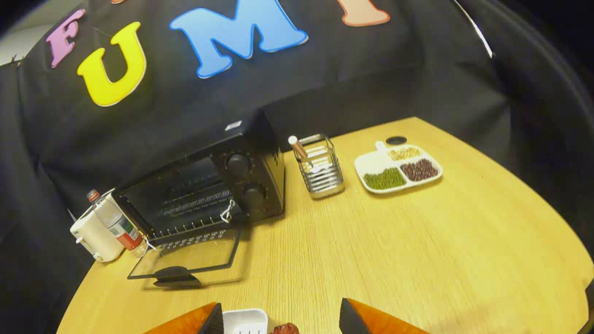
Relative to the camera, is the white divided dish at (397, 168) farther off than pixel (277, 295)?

yes

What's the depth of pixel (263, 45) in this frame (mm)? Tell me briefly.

Measured from the camera, pixel (263, 45) is 603 millimeters away.

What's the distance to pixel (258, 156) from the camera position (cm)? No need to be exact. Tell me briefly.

Along the camera's viewing axis, pixel (258, 156) is 38 centimeters out.

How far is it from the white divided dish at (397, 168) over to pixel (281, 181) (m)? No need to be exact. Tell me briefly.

The straight-line distance between the white divided dish at (397, 168) and pixel (281, 181) is 0.23 meters.

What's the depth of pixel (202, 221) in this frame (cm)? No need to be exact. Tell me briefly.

The camera is separated from pixel (202, 221) by 41 centimeters.

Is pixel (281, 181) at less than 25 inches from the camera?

yes

